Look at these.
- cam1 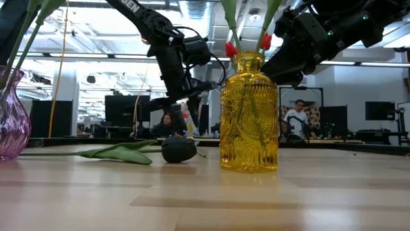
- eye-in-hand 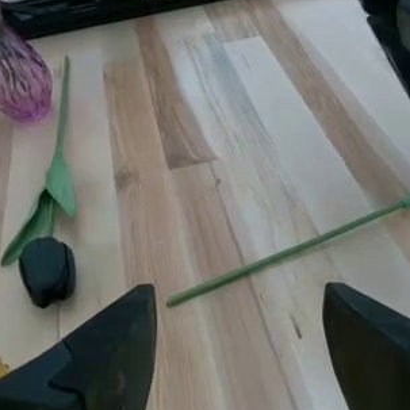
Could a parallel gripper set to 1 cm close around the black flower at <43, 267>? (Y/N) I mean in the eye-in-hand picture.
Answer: N
